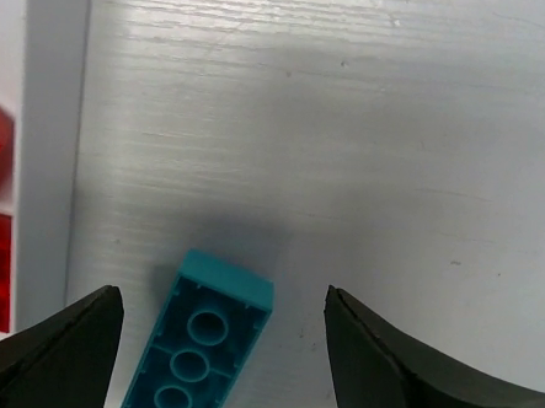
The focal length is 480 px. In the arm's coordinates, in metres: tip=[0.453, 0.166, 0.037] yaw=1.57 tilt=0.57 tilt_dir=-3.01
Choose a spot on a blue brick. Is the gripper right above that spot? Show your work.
Blue brick: pixel (215, 312)
Going straight down, the gripper lands at: (222, 300)
Error right in the picture ≈ -0.002 m
Error up in the picture ≈ -0.003 m
Picture right, in the arm's axes = (cos(yaw), sin(yaw)) = (cos(1.57), sin(1.57)) = (0.001, 1.000)
Picture up, in the arm's axes = (-sin(yaw), cos(yaw)) = (-1.000, 0.001)
Move = error right × picture right + error up × picture up = -0.002 × (0.001, 1.000) + (-0.003) × (-1.000, 0.001) = (0.003, -0.002) m
Target = tip + move = (0.453, 0.166) + (0.003, -0.002) = (0.456, 0.164) m
Length of the move = √(0.003² + (-0.002)²) = 0.004 m
Lined up (within 0.02 m)? 0.004 < 0.02, so yes
